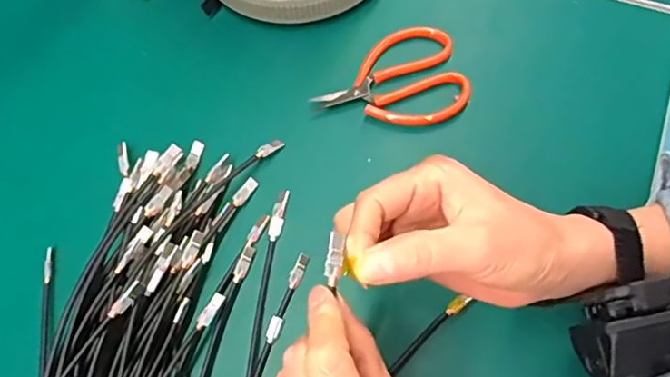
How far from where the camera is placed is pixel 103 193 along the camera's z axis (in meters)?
0.529

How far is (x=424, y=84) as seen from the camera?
1.384 feet

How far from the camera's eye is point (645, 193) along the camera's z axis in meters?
0.395

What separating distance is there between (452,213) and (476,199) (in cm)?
1.3

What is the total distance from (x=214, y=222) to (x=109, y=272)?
2.83 inches

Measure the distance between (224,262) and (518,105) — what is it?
0.245m

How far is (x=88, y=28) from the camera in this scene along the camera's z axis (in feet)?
1.599

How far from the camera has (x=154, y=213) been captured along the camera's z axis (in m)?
0.377

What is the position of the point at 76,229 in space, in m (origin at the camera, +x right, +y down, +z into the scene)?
(-0.234, 0.037, 0.528)

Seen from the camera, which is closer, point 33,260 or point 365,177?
point 365,177

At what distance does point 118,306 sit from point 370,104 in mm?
216

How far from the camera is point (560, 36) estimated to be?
1.444ft

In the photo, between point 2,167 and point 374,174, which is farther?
point 2,167

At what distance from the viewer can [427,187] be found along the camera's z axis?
0.265 metres

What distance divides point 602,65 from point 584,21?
0.039 m

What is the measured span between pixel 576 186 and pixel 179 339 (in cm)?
29.6

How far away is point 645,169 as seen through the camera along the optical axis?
400mm

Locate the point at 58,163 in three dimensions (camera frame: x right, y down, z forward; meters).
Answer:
(-0.240, -0.022, 0.509)

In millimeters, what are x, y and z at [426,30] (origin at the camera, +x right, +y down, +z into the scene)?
(70, -120, 433)

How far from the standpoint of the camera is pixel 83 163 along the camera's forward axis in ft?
1.691
